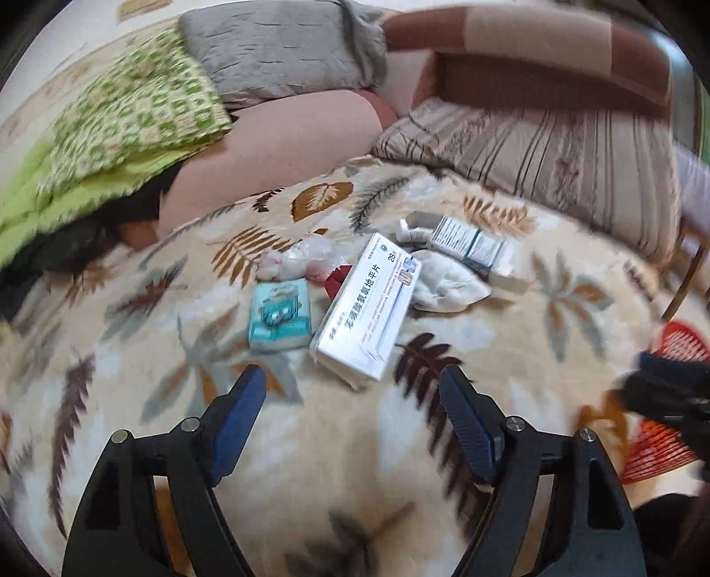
What's the depth of the leaf-print blanket near x=510, y=354 in this frame (centimeters)? Tell me briefly.
Somewhere near 20 cm.
Let me know the depth of the spot at x=352, y=361. [centimeters] Answer in a sentence.
It's roughly 18 cm from the lens.
Calculate the distance from the leaf-print blanket near x=510, y=354 to the spot at x=352, y=361. [centimeters] Answer in a sentence.
They're about 14 cm apart.
